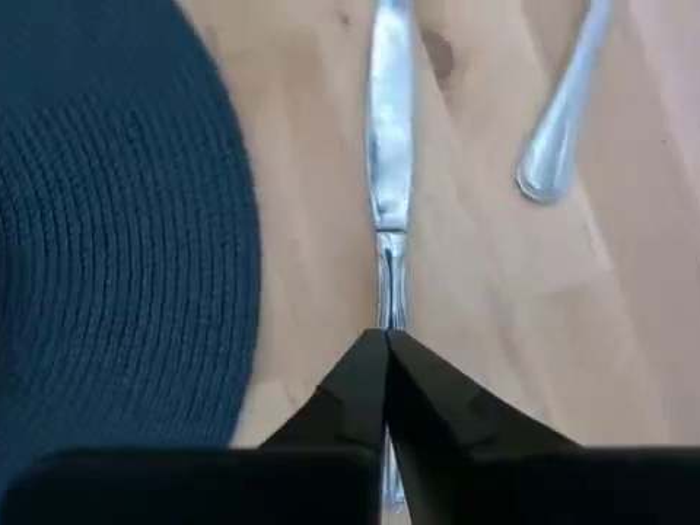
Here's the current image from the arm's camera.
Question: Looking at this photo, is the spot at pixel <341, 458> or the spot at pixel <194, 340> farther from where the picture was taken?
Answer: the spot at pixel <194, 340>

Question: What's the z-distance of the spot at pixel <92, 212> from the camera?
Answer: 0.192 m

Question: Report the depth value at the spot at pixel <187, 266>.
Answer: 0.191 m

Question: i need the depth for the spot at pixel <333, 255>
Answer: 0.192 m

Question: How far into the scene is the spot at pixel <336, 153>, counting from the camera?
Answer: 0.195 m

